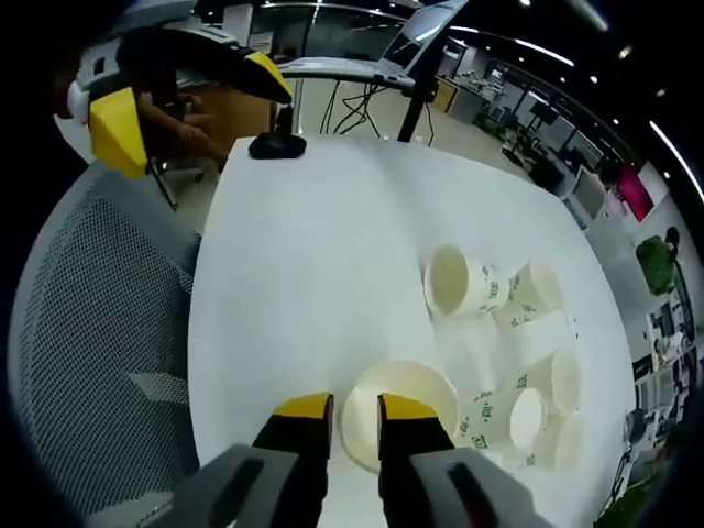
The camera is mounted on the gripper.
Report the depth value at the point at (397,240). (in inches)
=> About 11.2 inches.
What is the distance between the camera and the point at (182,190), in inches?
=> About 49.1 inches.
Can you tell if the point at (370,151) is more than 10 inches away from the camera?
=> Yes.
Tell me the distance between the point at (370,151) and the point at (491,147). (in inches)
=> About 148.2 inches.
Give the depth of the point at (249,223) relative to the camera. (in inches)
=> About 9.9 inches.
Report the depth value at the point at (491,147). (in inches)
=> About 109.4 inches.
